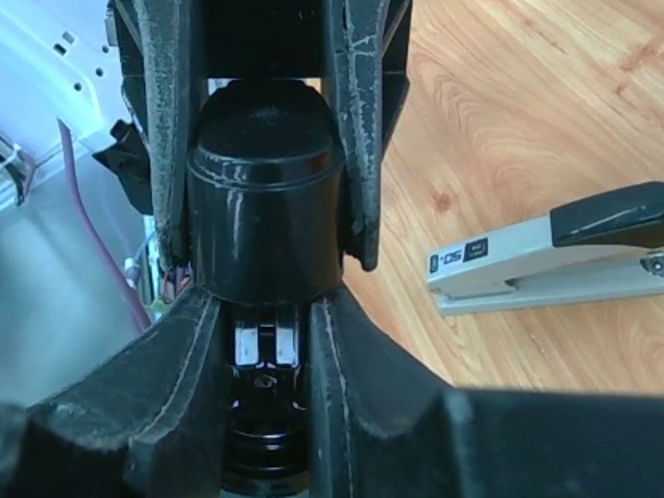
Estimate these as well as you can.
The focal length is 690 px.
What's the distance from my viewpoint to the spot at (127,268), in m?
Approximately 0.614 m.
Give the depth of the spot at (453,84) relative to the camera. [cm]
I'd say 56.1 cm.
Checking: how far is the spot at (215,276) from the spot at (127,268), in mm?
521 mm or so.
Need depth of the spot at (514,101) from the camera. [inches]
Around 20.5 in.
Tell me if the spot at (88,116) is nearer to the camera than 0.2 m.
No
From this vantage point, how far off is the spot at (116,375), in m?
About 0.086 m from the camera.
